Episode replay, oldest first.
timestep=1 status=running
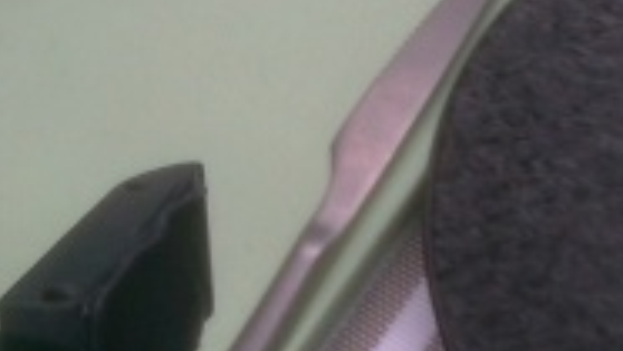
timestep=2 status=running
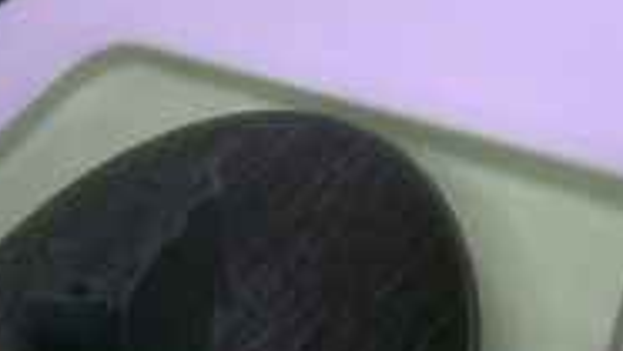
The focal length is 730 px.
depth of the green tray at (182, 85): 14.1 inches.
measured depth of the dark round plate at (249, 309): 9.4 inches.
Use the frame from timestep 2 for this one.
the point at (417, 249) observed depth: 8.3 inches.
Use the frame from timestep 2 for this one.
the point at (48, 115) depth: 15.2 inches.
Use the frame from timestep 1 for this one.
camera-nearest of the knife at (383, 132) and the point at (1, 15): The knife at (383, 132).
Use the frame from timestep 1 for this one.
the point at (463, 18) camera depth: 8.8 inches.
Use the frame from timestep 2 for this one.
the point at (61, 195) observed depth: 12.0 inches.
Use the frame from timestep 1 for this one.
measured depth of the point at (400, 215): 7.9 inches.
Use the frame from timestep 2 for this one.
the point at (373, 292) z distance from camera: 8.5 inches.
